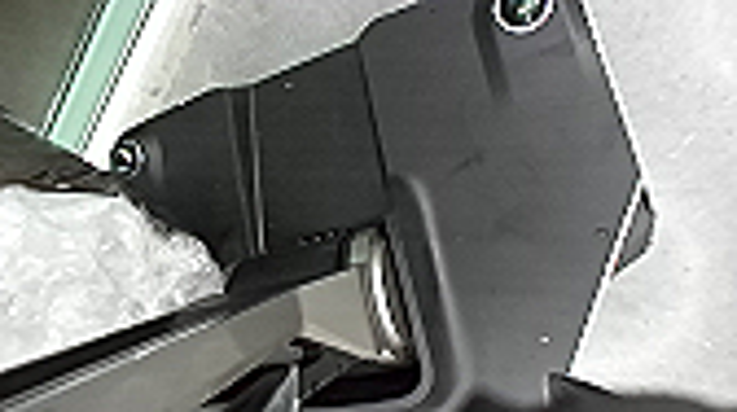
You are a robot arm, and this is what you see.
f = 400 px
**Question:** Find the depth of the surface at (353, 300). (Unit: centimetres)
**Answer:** 29.9 cm

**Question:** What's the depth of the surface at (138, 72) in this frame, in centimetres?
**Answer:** 90.4 cm

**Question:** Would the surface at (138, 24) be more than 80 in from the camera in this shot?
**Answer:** no

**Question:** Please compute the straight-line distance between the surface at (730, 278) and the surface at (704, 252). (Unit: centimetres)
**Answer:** 4.3 cm

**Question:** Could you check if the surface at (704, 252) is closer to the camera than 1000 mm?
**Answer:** yes

